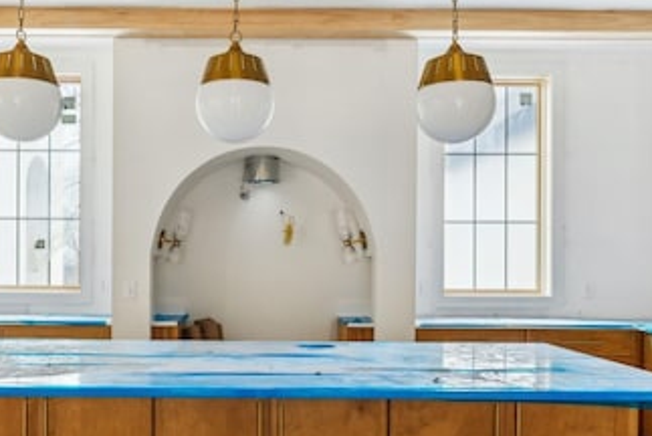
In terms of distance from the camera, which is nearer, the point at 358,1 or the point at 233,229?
the point at 358,1

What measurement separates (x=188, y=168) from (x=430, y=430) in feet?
9.74

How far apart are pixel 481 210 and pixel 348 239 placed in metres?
1.22

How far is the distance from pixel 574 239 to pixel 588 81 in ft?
4.22

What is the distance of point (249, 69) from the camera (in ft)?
8.90

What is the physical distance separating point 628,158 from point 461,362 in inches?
149

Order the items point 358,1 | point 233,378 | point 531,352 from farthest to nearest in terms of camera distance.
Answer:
point 358,1, point 531,352, point 233,378

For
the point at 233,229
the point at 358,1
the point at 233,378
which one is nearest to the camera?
the point at 233,378

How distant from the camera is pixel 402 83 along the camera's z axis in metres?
5.40

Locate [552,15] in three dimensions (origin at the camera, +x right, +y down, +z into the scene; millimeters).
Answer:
(1524, -1376, 5218)

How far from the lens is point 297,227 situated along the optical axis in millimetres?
5811

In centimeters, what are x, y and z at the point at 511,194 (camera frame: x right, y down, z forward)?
(153, -18, 619)

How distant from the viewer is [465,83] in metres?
2.73

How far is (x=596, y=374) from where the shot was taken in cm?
280

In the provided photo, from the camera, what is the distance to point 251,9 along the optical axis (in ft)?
16.3

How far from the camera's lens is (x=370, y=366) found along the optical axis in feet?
9.38

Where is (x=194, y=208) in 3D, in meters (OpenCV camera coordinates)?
(-1.08, -0.07, 5.71)

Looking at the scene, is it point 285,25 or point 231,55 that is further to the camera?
point 285,25

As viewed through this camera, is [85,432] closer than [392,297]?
Yes

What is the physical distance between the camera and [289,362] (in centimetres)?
290

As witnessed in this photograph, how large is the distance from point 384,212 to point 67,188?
2629 mm

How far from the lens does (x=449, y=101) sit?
2.73 metres

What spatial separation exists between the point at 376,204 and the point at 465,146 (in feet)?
4.07
